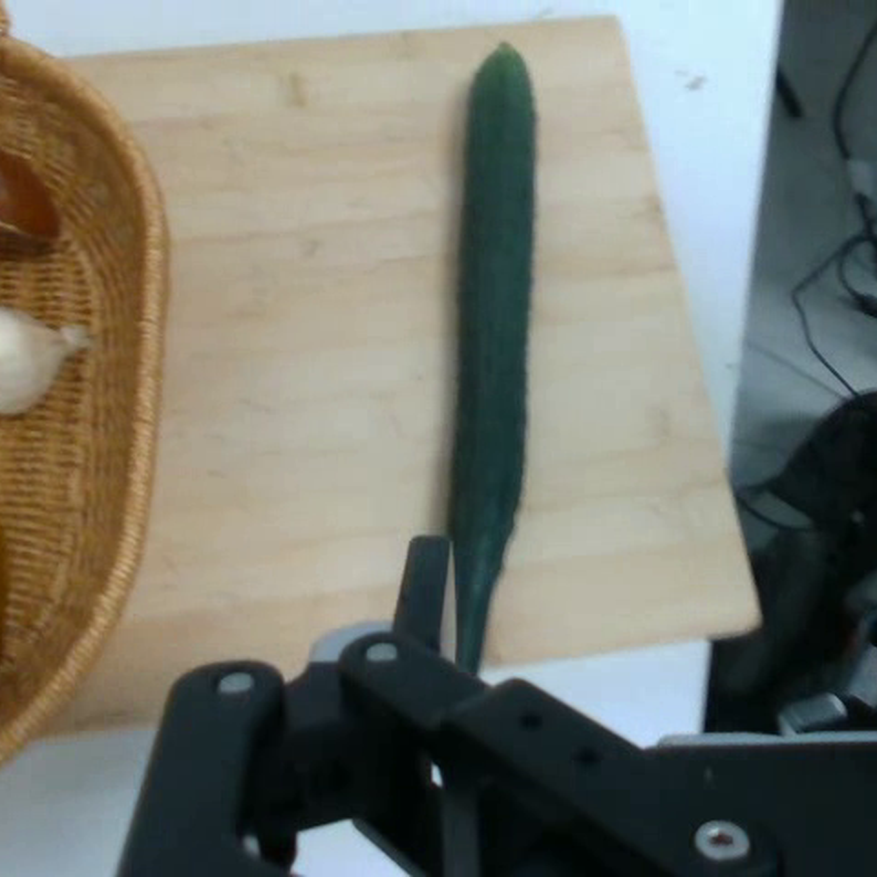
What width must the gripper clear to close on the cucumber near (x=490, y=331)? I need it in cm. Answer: 3.5 centimetres
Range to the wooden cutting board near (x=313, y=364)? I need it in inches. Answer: 21.8 inches
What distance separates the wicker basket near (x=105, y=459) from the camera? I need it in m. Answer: 0.518 metres
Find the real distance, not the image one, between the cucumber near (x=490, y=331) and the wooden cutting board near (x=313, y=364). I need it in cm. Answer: 9.4 centimetres
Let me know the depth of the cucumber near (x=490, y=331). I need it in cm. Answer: 53.0 centimetres
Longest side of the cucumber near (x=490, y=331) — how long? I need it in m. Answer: 0.328 metres
